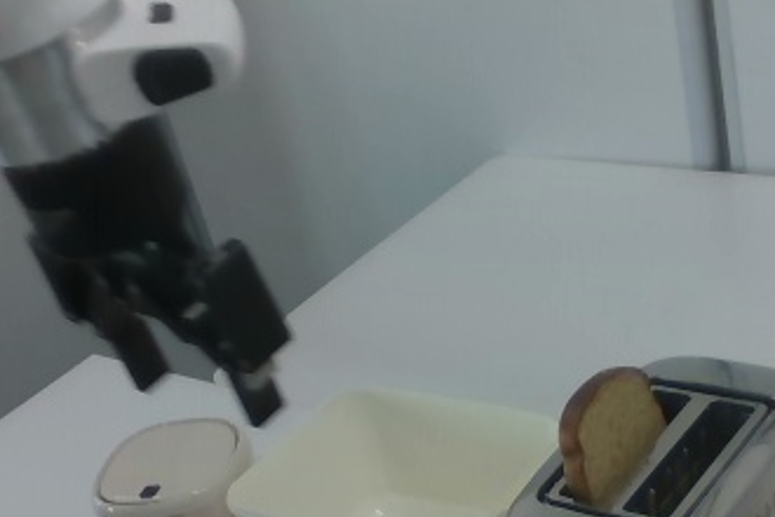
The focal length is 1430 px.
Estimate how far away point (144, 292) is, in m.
0.679
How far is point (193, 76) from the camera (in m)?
0.615
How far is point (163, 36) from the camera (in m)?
0.607
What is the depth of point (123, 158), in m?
0.635
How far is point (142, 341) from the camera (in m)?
0.768
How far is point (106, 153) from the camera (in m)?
0.635
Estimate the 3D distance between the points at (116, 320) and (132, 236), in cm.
11.0
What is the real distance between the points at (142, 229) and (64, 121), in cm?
6.5
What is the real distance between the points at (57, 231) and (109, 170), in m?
0.042
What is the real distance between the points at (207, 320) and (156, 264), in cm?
3.8
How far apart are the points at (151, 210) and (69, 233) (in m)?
0.038
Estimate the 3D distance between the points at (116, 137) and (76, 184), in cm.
3.5
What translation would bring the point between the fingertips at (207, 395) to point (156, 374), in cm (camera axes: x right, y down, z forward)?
-3.3, -1.2, 2.6
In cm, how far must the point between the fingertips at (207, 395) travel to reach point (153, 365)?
4.4
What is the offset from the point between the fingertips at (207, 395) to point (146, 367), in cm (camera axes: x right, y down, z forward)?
-3.6, -1.6, 1.9
